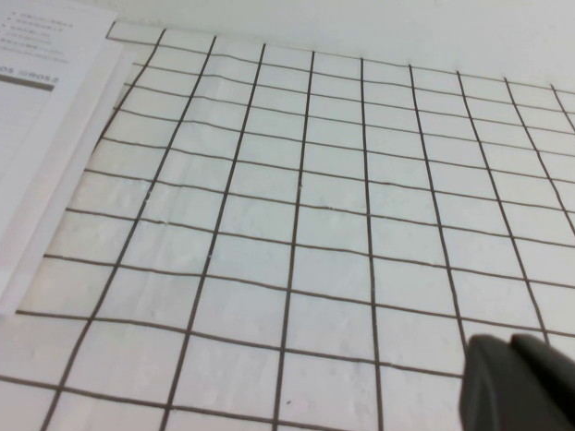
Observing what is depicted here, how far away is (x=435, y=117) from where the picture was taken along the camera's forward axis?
0.50m

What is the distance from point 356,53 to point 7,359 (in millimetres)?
427

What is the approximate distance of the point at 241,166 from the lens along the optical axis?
1.309ft

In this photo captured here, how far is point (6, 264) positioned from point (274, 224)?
0.15 m

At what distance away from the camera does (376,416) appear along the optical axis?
264 millimetres

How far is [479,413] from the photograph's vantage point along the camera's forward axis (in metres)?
0.10

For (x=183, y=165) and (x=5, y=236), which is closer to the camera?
(x=5, y=236)

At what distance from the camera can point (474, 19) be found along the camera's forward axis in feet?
1.74

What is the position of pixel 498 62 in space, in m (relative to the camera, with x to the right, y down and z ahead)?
(0.207, -0.151, 0.561)

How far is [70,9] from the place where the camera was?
0.49m

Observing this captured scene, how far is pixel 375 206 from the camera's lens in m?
0.39

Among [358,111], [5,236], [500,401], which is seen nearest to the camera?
[500,401]

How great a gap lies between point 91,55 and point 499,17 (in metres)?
0.36

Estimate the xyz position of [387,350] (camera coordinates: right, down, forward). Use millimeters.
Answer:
(53, 71, 294)

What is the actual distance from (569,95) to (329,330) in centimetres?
41.6

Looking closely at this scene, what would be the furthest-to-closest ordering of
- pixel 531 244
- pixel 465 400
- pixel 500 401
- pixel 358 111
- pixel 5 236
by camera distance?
1. pixel 358 111
2. pixel 531 244
3. pixel 5 236
4. pixel 465 400
5. pixel 500 401

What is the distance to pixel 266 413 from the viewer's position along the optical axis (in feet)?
0.84

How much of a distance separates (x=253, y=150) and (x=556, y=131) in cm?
28.2

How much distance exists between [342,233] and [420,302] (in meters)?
0.07

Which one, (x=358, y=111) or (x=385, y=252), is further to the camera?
(x=358, y=111)

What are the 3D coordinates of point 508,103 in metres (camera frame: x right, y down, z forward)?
(0.208, -0.105, 0.535)

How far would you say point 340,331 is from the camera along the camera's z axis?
0.980 ft
